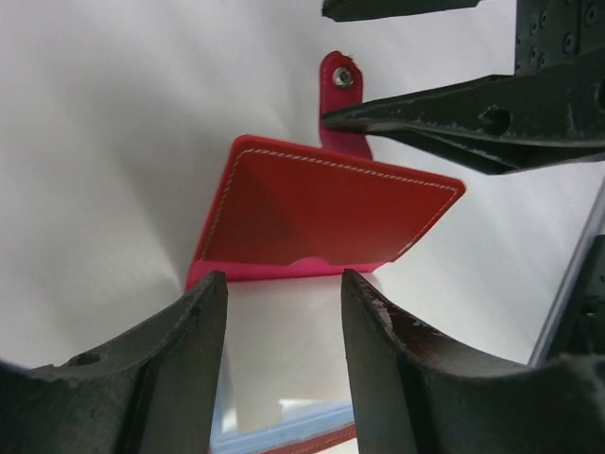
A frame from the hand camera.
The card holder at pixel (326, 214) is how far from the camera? It's about 0.162 metres away.
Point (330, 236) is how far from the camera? It's about 0.173 metres away.
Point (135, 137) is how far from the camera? It's about 0.173 metres away.
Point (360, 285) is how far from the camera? It's about 0.123 metres away.
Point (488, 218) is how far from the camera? It's about 0.301 metres away.
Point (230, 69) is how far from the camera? It's about 0.204 metres away.
